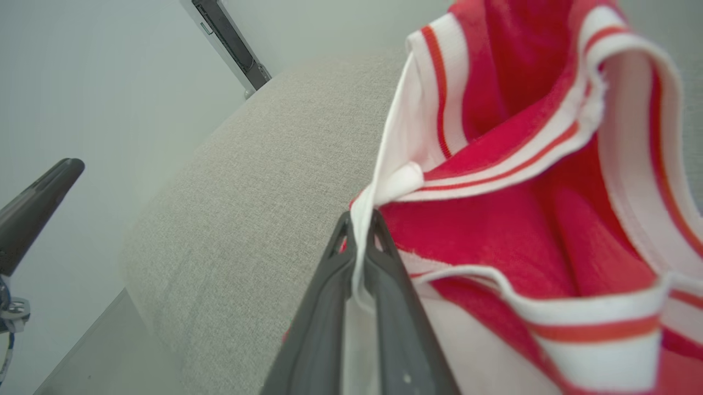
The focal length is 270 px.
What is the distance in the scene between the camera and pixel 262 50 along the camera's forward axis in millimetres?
1038

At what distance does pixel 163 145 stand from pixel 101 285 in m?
0.408

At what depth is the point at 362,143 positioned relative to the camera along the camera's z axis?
280 mm

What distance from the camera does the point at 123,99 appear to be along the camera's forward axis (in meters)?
0.696

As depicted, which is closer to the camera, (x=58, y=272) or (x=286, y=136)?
(x=286, y=136)

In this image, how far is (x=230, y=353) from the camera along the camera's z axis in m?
0.205

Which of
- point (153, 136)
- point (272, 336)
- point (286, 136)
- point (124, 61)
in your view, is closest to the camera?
point (272, 336)

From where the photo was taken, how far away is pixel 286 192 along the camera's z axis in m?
0.276

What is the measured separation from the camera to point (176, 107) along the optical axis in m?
0.792

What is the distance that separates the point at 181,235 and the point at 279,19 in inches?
33.08

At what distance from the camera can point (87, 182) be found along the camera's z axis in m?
0.691

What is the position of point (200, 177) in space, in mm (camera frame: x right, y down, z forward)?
(-211, -24, 380)

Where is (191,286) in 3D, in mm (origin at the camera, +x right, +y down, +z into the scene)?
(-157, 91, 264)

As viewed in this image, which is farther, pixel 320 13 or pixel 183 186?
pixel 320 13

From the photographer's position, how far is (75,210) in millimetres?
650

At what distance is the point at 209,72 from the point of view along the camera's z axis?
823mm

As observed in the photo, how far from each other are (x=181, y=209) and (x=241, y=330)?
21.2 centimetres

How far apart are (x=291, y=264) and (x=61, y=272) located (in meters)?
0.727

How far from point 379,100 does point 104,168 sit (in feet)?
2.643

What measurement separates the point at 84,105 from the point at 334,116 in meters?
0.724

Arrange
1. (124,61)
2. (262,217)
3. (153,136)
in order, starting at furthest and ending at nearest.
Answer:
(153,136) > (124,61) > (262,217)

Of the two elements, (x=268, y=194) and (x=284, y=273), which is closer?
(x=284, y=273)

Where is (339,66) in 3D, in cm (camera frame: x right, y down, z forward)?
(-1.7, -21.1, 44.5)
